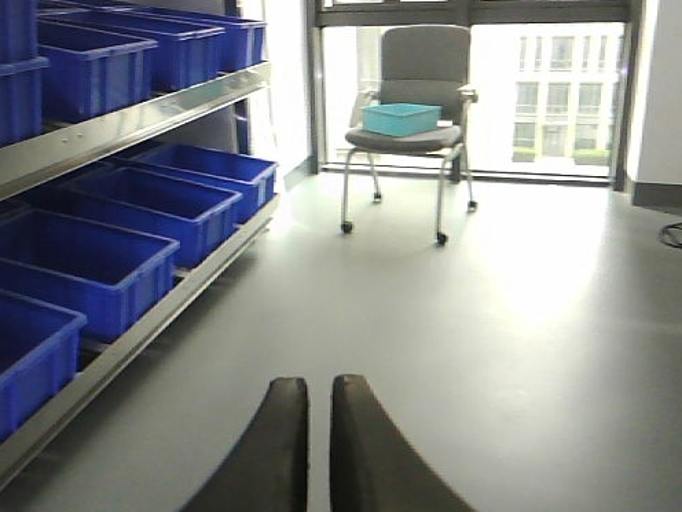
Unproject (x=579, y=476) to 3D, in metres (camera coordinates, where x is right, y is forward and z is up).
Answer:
(0.532, 1.553, -0.496)

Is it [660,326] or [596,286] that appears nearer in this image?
[660,326]

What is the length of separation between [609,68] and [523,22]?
20.33 inches

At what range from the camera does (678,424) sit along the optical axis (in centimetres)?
172.9

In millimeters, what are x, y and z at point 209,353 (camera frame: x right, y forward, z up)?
(-414, 2116, -307)

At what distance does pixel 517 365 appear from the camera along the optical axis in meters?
2.011

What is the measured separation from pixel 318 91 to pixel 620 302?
228.2 cm

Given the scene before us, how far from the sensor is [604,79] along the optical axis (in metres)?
3.714

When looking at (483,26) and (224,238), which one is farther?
(483,26)

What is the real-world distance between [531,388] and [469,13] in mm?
2575

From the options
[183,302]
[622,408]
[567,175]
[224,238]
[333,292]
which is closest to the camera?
[622,408]

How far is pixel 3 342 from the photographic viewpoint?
5.203ft

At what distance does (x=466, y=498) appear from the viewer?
1.500 m

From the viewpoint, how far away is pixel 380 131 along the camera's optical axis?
9.881ft

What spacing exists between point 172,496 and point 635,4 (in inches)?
127.05

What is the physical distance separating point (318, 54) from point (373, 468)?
13.456ft

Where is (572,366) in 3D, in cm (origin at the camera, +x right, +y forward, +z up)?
(66.6, 199.5, -32.1)

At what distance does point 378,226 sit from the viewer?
3195 millimetres

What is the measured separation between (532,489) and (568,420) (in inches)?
11.75

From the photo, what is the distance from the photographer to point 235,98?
7.972 ft

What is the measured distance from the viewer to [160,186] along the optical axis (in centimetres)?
244.0

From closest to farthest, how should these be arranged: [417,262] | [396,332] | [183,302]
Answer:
[183,302], [396,332], [417,262]

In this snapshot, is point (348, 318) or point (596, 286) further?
point (596, 286)
